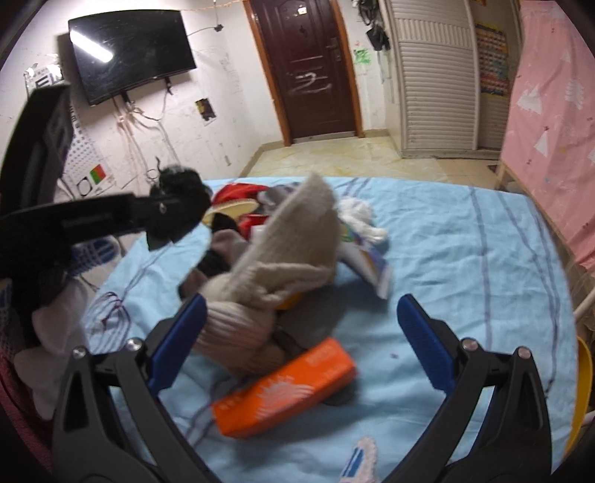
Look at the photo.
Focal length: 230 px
distant one of the orange box at <286, 394>, pixel <188, 195>: Pixel <188, 195>.
distance camera to the booklet at <368, 260>: 16.9 cm.
distance camera to the cream knitted garment at <283, 256>: 13.2 cm.
more distant of pixel <346, 312> / pixel <271, 365>: Pixel <346, 312>.
